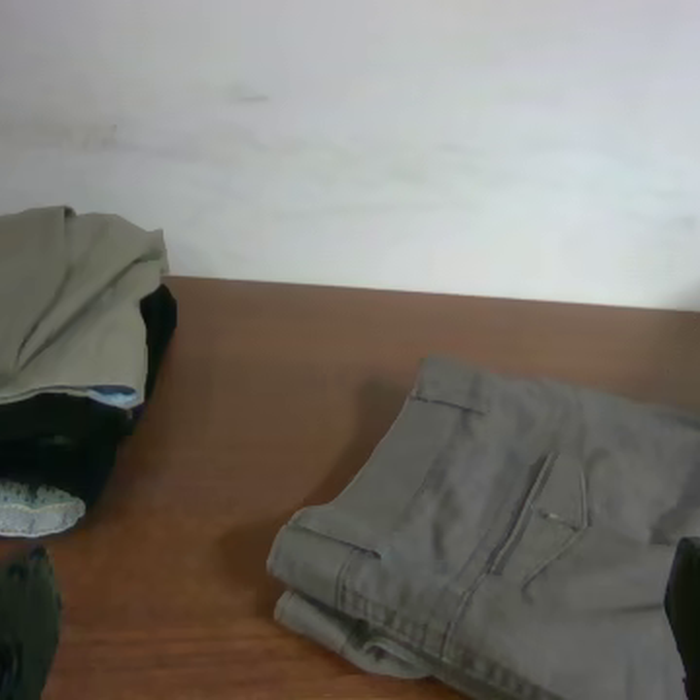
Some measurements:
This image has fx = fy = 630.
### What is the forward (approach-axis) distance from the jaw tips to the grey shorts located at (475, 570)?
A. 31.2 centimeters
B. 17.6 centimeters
B

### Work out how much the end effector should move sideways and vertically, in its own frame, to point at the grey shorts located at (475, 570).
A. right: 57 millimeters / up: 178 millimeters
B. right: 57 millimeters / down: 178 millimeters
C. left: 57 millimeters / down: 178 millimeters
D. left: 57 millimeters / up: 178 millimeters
B

